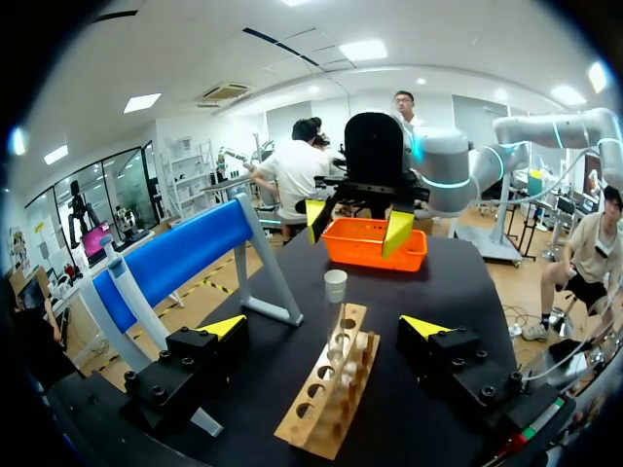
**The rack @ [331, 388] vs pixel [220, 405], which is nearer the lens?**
the rack @ [331, 388]

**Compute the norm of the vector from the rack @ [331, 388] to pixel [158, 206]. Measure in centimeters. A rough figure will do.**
about 598 cm

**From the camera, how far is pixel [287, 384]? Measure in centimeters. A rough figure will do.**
about 28 cm

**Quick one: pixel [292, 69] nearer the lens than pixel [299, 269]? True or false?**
false

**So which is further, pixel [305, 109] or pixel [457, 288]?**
pixel [305, 109]

